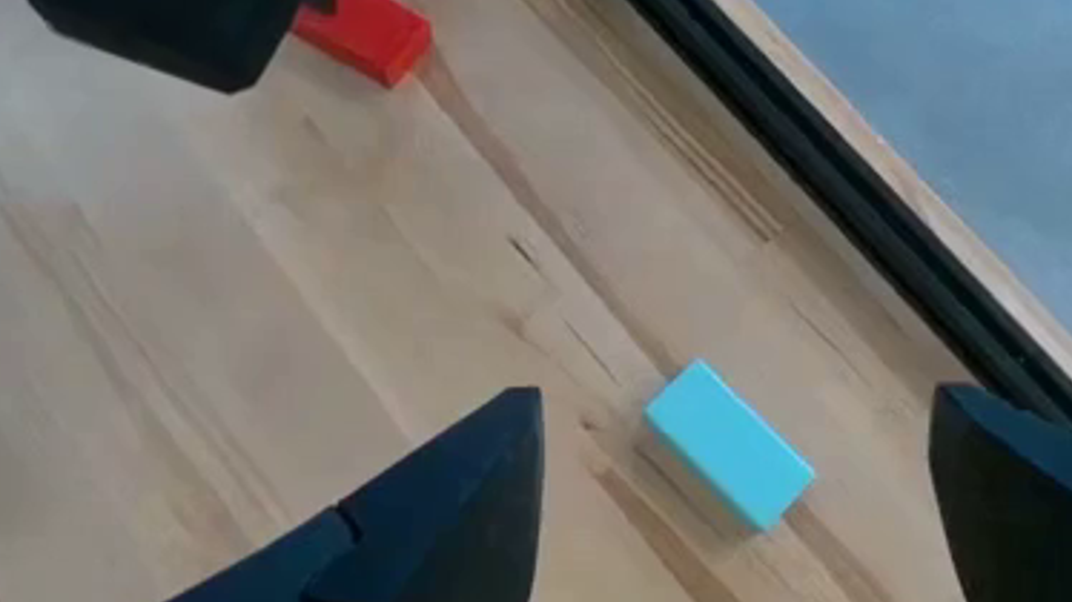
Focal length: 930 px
Operator: A mislabeled point sits on the small light blue block near [729, 445] although it was supposed to mark the red block near [376, 35]. Is the mistake an offset to the left or right?
Robot: right
Operator: Moving from the small light blue block near [729, 445] to the red block near [376, 35], does the horizontal pixel coordinate increase?
Robot: no
